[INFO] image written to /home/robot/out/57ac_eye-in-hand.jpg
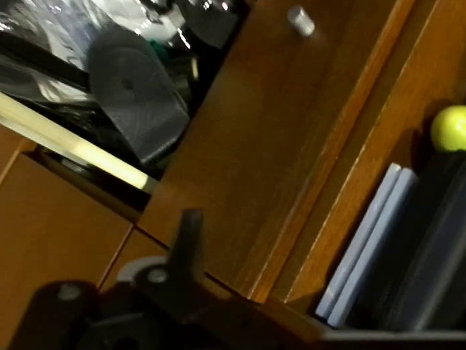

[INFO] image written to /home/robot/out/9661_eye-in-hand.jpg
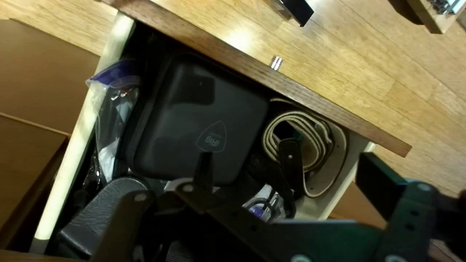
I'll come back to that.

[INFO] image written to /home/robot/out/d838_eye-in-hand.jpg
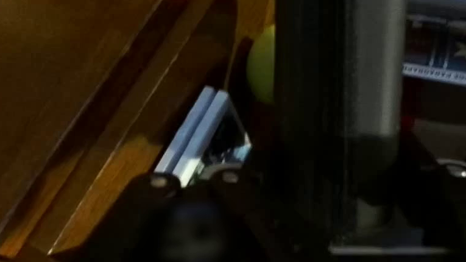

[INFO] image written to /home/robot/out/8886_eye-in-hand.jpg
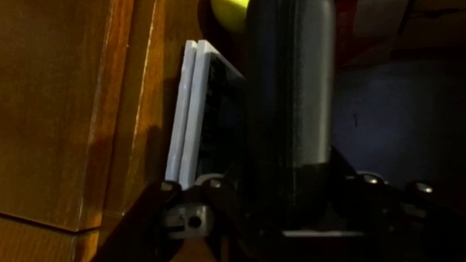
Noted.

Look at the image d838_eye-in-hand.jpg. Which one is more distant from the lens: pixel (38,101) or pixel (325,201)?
Pixel (38,101).

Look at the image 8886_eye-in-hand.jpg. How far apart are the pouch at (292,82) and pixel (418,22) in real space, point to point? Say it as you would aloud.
Three hundred forty-three millimetres.

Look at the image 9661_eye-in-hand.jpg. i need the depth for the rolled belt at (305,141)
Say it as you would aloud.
Three hundred twenty-nine millimetres.

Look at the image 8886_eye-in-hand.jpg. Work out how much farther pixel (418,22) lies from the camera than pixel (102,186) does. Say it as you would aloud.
Two hundred thirty-one millimetres.

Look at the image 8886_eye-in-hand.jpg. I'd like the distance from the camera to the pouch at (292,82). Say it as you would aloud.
One hundred forty millimetres.

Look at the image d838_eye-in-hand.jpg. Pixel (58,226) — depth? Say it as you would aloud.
One hundred eighty-seven millimetres.

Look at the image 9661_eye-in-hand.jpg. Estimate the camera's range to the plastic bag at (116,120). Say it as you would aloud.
Two hundred thirty-seven millimetres.

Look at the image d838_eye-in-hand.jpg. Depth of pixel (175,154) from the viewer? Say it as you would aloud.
Two hundred twenty-seven millimetres.

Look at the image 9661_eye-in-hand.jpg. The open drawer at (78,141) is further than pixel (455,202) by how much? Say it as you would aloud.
One hundred ten millimetres.

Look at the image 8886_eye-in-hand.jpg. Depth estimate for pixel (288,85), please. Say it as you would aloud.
One hundred forty-one millimetres.

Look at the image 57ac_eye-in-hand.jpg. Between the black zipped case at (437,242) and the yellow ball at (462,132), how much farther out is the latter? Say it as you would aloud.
Forty-two millimetres.

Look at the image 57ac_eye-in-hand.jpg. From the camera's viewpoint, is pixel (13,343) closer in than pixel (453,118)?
Yes.

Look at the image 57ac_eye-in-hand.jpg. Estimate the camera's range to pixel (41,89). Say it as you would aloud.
Three hundred twenty-nine millimetres.

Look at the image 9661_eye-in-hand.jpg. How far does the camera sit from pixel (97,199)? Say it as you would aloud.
Two hundred fifty-seven millimetres.

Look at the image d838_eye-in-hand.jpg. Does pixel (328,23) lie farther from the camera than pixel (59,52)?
No.

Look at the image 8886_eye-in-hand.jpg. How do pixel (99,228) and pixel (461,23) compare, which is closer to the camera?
Pixel (99,228).

